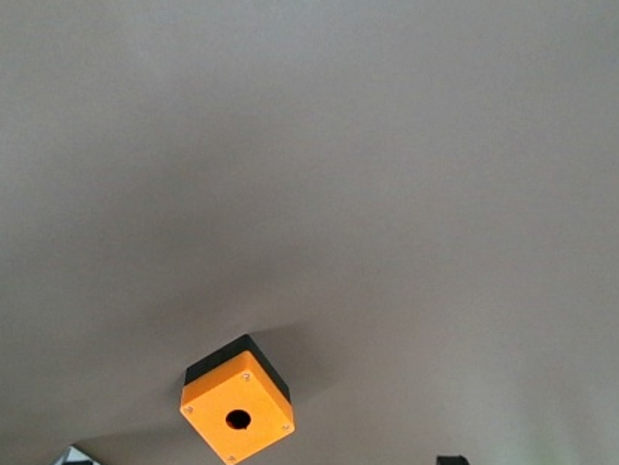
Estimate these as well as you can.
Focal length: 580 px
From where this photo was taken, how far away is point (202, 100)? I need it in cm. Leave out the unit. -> 46.3
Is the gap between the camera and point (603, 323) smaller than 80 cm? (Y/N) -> Y
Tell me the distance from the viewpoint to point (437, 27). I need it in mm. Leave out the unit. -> 462
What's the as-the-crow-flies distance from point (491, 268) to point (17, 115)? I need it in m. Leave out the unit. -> 0.425
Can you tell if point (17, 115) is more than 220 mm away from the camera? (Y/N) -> Y
